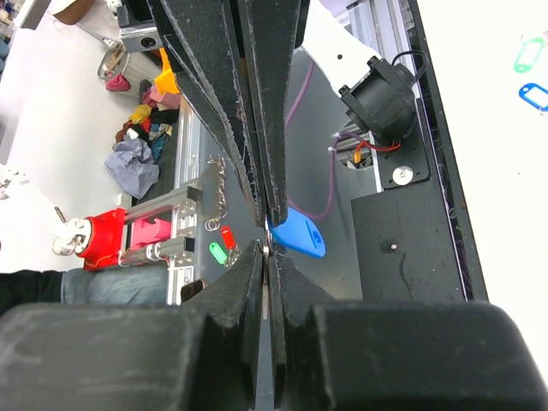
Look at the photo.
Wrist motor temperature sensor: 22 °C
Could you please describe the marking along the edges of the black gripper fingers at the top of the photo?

Pale, scuffed-looking lines

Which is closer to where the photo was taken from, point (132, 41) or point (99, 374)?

Pretty sure it's point (99, 374).

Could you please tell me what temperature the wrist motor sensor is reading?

The wrist motor temperature sensor is reading 22 °C.

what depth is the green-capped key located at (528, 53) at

Roughly 44.5 cm.

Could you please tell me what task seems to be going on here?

Handling or sorting colourful key tags

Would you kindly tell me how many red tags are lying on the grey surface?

There is one red tag on the grey surface.

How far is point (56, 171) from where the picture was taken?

Estimated at 208.9 cm.

